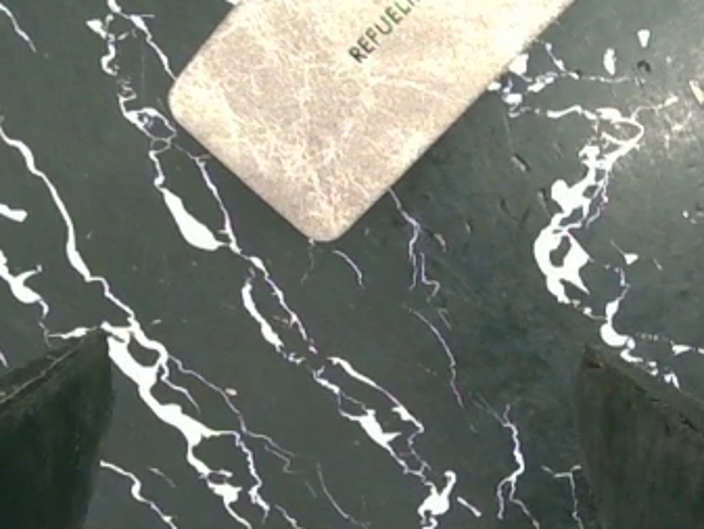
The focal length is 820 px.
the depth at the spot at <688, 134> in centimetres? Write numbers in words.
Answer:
twenty-six centimetres
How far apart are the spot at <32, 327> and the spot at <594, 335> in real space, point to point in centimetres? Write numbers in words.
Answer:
twenty centimetres
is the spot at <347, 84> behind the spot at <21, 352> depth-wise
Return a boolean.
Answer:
false
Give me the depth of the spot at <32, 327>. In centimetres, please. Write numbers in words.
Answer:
thirty centimetres
